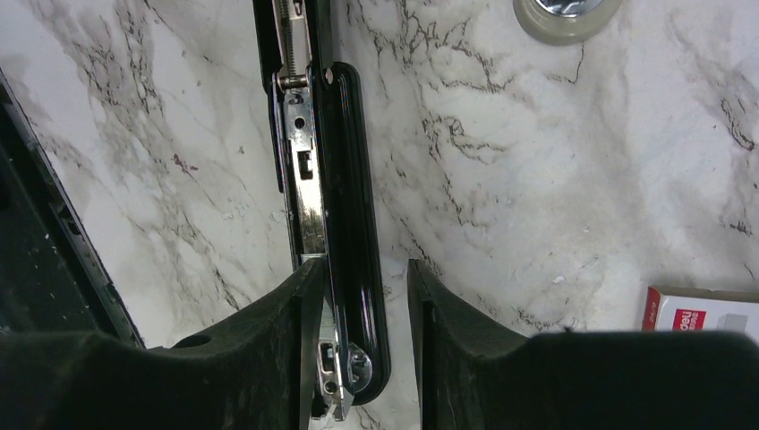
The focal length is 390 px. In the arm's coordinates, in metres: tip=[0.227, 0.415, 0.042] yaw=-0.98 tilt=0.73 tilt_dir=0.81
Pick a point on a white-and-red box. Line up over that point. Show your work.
White-and-red box: at (684, 309)
Spot straight below the gripper: (379, 251)
Offset right in the picture ~ 0.119 m
Offset up in the picture ~ -0.016 m
Picture right, in the arm's axes = (cos(yaw), sin(yaw)) = (cos(-0.98), sin(-0.98)) = (0.557, -0.830)
Picture up, in the arm's axes = (-sin(yaw), cos(yaw)) = (0.830, 0.557)
Move = offset right * picture right + offset up * picture up = 0.119 * (0.557, -0.830) + (-0.016) * (0.830, 0.557) = (0.053, -0.108) m
Target = tip + move = (0.227, 0.415) + (0.053, -0.108) = (0.280, 0.307) m
Length of the move = sqrt(0.053**2 + (-0.108)**2) = 0.120 m
Lined up to begin with (within 0.02 m)? 0.120 >= 0.02, so no
